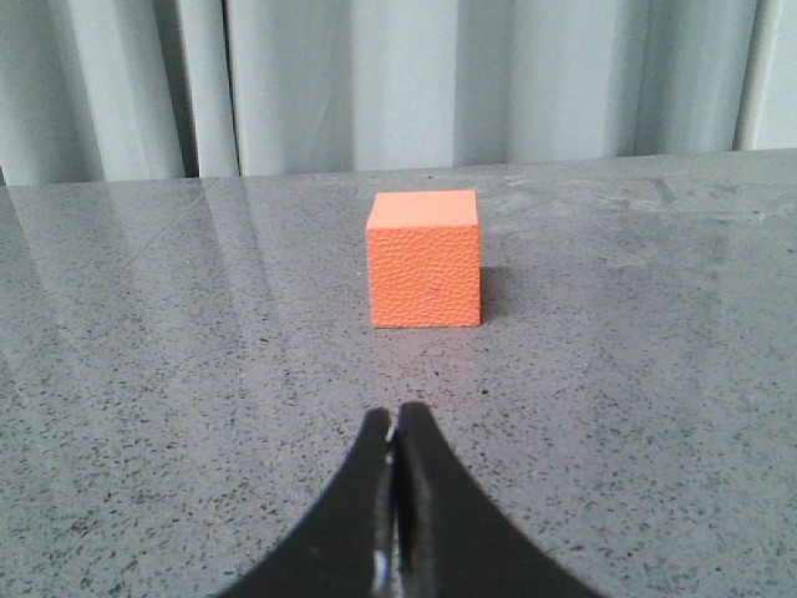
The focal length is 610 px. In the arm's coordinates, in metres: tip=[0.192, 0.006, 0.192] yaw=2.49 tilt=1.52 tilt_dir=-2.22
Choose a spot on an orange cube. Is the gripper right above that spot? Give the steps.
Orange cube: at (424, 258)
Spot straight below the gripper: below the image
Error right in the image ≈ 0.008 m
Error up in the image ≈ 0.209 m
Image right, in the arm's axes = (cos(yaw), sin(yaw)) = (cos(2.49), sin(2.49)) = (-0.795, 0.606)
Image up, in the arm's axes = (-sin(yaw), cos(yaw)) = (-0.606, -0.795)
Move = error right × image right + error up × image up = 0.008 × (-0.795, 0.606) + 0.209 × (-0.606, -0.795) = (-0.133, -0.161) m
Goal = tip + move = (0.192, 0.006) + (-0.133, -0.161) = (0.059, -0.155) m
Distance to move = √((-0.133)² + (-0.161)²) = 0.209 m
Lined up (within 0.02 m)? 0.209 ≥ 0.02, so no
